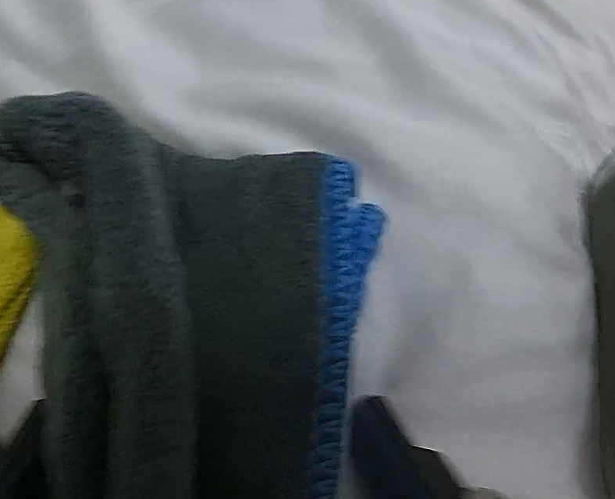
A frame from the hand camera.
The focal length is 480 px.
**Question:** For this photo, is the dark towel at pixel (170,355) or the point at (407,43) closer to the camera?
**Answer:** the dark towel at pixel (170,355)

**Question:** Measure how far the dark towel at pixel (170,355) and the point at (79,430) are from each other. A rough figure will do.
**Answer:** 2 centimeters

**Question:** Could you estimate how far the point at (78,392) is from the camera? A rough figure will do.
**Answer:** 8 centimeters

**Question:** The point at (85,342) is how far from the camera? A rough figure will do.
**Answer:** 8 centimeters

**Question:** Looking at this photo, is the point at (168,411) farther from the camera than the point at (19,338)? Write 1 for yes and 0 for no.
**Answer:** 0

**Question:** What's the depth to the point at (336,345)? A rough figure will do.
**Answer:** 8 centimeters

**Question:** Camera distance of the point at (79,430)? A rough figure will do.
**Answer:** 8 centimeters

